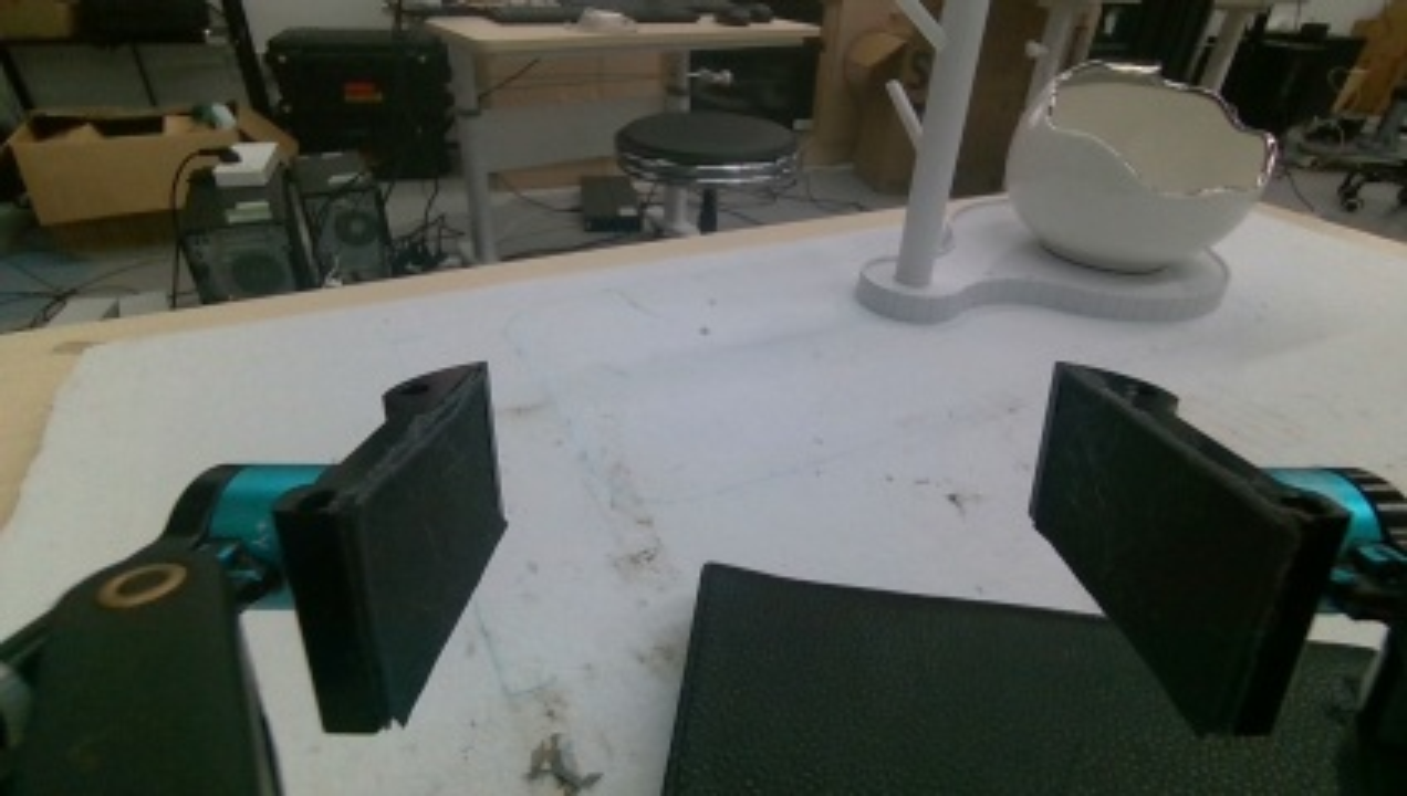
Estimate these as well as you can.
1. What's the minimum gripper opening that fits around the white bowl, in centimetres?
Something like 13.0 cm.
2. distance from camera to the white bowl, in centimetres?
38.9 cm or so.
